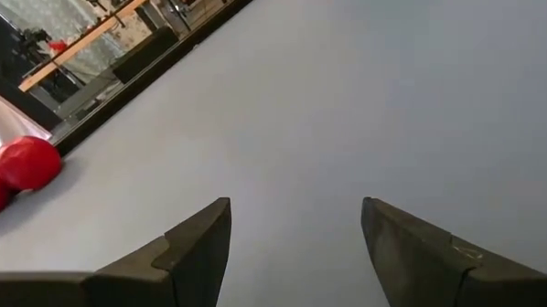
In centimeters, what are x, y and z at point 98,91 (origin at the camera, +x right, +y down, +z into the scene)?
(-158.9, -56.1, 266.4)

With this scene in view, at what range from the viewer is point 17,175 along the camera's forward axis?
35.7 cm

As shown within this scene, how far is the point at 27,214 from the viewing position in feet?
1.15

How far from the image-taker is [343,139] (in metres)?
0.17

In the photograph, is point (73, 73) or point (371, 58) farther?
point (73, 73)

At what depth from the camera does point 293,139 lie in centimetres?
19.6

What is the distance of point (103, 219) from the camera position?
25.1cm

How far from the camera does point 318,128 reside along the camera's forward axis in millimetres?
190

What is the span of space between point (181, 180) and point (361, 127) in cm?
14.0

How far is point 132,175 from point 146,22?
3.26 metres

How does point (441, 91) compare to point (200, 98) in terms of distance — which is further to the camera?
point (200, 98)

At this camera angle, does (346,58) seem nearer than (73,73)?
Yes

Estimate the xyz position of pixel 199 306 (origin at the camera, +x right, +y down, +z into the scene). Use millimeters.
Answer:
(-19, 39, 74)

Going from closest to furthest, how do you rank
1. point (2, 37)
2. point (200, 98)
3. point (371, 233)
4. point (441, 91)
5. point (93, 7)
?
1. point (371, 233)
2. point (441, 91)
3. point (200, 98)
4. point (2, 37)
5. point (93, 7)

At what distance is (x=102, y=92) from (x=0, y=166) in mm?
2807

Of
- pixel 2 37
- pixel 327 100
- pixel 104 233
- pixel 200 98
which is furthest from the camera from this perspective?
pixel 2 37

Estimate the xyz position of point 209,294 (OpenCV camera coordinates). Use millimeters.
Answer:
(-18, 39, 81)

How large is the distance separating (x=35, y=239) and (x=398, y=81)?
361 mm

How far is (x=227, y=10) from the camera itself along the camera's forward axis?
1.662 feet

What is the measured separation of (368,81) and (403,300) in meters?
0.15

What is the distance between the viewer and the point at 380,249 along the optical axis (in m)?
0.09

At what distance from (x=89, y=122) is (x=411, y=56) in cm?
44.4

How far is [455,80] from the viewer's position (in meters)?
0.16
